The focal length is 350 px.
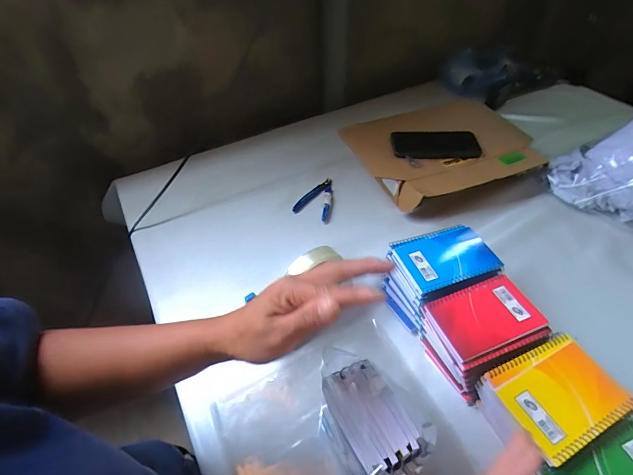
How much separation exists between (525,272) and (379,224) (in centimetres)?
26.4

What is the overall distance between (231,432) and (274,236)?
13.65 inches

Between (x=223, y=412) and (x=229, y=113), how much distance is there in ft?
2.654

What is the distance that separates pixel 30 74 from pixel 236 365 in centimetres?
65.8

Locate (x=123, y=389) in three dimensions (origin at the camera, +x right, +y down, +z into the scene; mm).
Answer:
(-170, 134, 308)

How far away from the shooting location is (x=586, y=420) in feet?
1.205

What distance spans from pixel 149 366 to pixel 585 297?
658 mm

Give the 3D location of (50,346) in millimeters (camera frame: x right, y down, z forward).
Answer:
(-231, 95, 303)

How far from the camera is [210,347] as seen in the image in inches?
11.35

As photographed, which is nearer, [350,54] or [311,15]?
[311,15]

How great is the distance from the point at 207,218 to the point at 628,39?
1674 mm

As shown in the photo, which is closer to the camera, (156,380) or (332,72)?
(156,380)

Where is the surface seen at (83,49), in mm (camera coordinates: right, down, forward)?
(-430, -348, 645)

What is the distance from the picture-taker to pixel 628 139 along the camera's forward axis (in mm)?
615

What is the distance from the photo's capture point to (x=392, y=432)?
0.311m

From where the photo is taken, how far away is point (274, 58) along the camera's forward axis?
0.871 m

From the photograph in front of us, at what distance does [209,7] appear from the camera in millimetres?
684

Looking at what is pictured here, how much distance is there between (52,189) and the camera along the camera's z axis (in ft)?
2.497

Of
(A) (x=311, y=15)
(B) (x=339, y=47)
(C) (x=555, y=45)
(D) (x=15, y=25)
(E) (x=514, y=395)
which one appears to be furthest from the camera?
(C) (x=555, y=45)

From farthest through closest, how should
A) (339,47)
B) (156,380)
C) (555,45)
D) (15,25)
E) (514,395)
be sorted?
(555,45) > (339,47) > (15,25) > (514,395) > (156,380)

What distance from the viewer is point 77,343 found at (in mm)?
307

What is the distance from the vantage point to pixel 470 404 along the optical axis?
44.6cm

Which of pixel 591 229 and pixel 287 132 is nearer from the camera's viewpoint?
pixel 591 229
